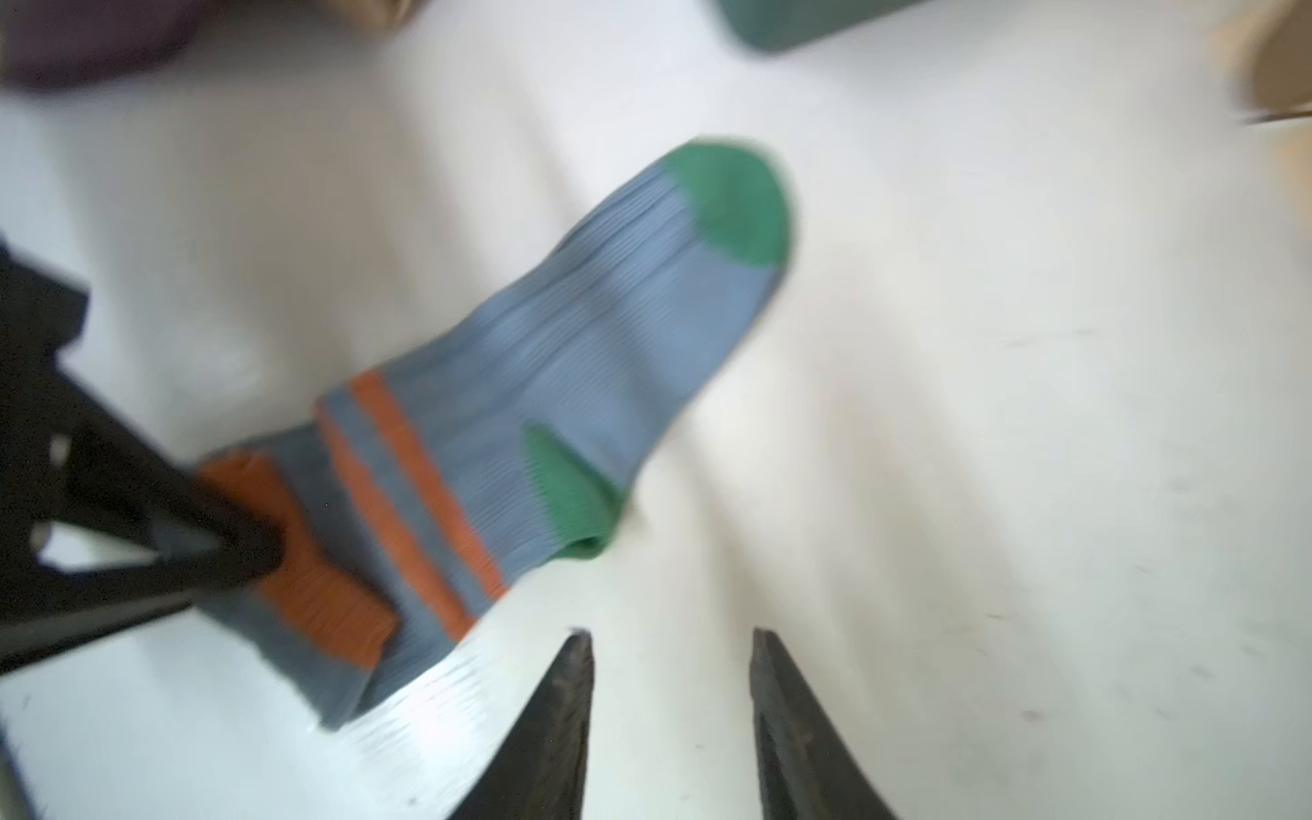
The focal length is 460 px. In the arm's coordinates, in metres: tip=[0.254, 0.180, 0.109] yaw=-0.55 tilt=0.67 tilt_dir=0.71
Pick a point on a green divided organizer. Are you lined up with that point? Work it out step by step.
Green divided organizer: pixel (786, 32)
Spot straight below the gripper: (609, 570)
Offset right in the picture ≈ 0.079 m
Offset up in the picture ≈ 0.237 m
Picture right, in the arm's axes = (cos(yaw), sin(yaw)) = (cos(-0.55), sin(-0.55)) = (0.853, -0.523)
Picture up, in the arm's axes = (-sin(yaw), cos(yaw)) = (0.523, 0.853)
Move = offset right × picture right + offset up × picture up = 0.079 × (0.853, -0.523) + 0.237 × (0.523, 0.853) = (0.191, 0.161) m
Goal = tip + move = (0.254, 0.180) + (0.191, 0.161) = (0.445, 0.341) m
Length of the move = √(0.191² + 0.161²) = 0.250 m
Lined up (within 0.02 m)? 0.250 ≥ 0.02, so no
